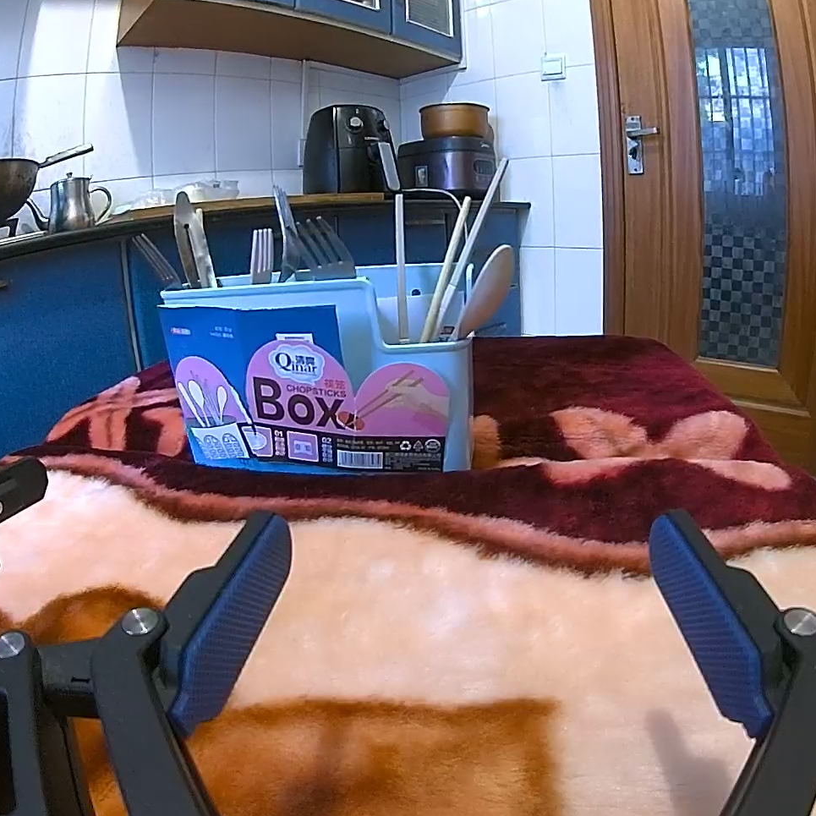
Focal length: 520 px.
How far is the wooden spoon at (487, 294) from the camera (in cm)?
26.5
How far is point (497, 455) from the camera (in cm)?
33.4
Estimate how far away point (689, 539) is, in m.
0.09
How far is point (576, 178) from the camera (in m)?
1.50
